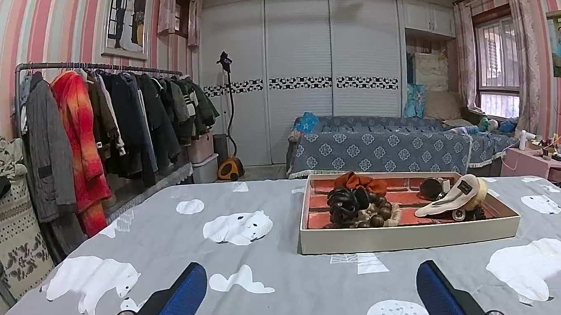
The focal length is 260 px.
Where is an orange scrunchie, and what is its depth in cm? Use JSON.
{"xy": [347, 180], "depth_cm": 45.5}
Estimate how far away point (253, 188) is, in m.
0.551
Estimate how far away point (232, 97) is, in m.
3.094
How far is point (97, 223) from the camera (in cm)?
97.2
